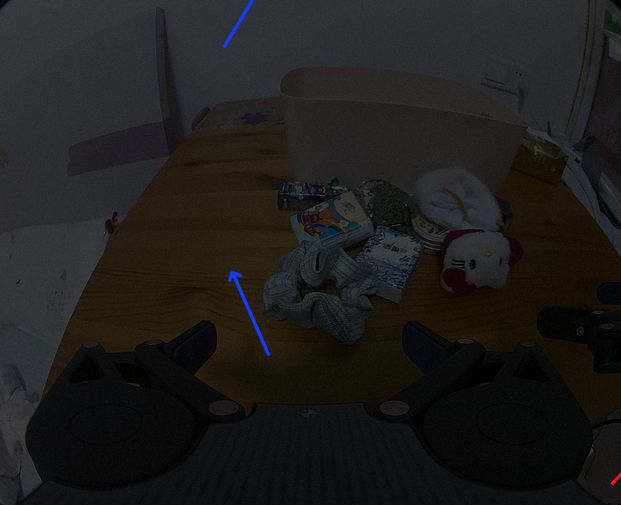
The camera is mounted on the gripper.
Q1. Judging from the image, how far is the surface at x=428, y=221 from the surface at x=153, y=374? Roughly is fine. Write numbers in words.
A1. Twenty-six centimetres.

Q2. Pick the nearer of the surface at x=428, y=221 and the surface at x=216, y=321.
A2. The surface at x=216, y=321.

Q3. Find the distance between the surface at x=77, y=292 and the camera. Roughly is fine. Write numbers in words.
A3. Fifty-seven centimetres.

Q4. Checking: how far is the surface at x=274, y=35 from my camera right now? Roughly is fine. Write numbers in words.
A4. Fifty-two centimetres.

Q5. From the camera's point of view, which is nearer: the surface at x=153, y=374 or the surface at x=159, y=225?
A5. The surface at x=153, y=374.

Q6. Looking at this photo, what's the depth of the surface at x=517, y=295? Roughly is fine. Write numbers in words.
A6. Twenty-three centimetres.

